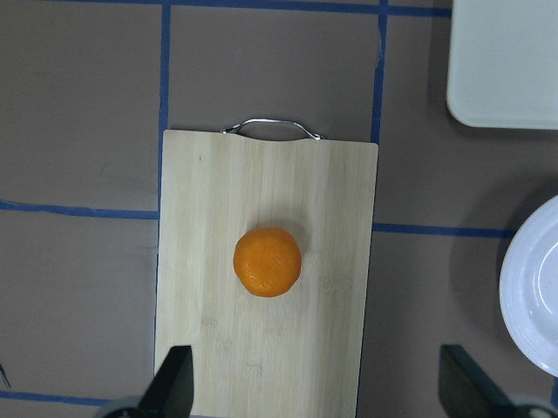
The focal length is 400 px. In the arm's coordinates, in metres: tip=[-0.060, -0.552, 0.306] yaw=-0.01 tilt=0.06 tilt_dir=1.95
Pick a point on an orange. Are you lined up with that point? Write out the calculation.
Orange: pixel (268, 259)
Going straight down, the gripper lands at: (301, 251)
Offset right in the picture ≈ -0.033 m
Offset up in the picture ≈ -0.003 m
Picture right, in the arm's axes = (cos(yaw), sin(yaw)) = (cos(-0.01), sin(-0.01)) = (1.000, -0.010)
Picture up, in the arm's axes = (-sin(yaw), cos(yaw)) = (0.010, 1.000)
Move = offset right * picture right + offset up * picture up = -0.033 * (1.000, -0.010) + (-0.003) * (0.010, 1.000) = (-0.033, -0.003) m
Target = tip + move = (-0.060, -0.552) + (-0.033, -0.003) = (-0.093, -0.555) m
Distance to move = sqrt((-0.033)^2 + (-0.003)^2) = 0.033 m
Lined up (within 0.02 m)? 0.033 >= 0.02, so no
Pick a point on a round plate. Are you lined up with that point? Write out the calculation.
Round plate: pixel (529, 267)
Going straight down, the gripper lands at: (301, 251)
Offset right in the picture ≈ 0.251 m
Offset up in the picture ≈ -0.026 m
Picture right, in the arm's axes = (cos(yaw), sin(yaw)) = (cos(-0.01), sin(-0.01)) = (1.000, -0.010)
Picture up, in the arm's axes = (-sin(yaw), cos(yaw)) = (0.010, 1.000)
Move = offset right * picture right + offset up * picture up = 0.251 * (1.000, -0.010) + (-0.026) * (0.010, 1.000) = (0.251, -0.029) m
Target = tip + move = (-0.060, -0.552) + (0.251, -0.029) = (0.191, -0.581) m
Distance to move = sqrt(0.251^2 + (-0.029)^2) = 0.253 m
Lined up (within 0.02 m)? 0.253 >= 0.02, so no
